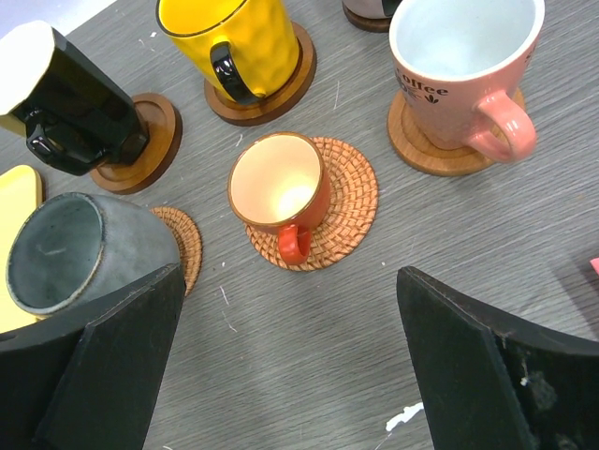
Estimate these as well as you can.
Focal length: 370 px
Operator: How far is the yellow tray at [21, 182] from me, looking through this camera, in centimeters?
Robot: 41.6
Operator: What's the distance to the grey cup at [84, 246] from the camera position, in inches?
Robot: 10.4
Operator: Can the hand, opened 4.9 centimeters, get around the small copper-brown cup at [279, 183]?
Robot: No
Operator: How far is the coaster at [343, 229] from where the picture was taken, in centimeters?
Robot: 25.9
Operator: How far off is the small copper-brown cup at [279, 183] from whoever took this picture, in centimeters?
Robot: 22.7
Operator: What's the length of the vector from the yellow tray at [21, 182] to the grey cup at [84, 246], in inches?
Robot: 9.1
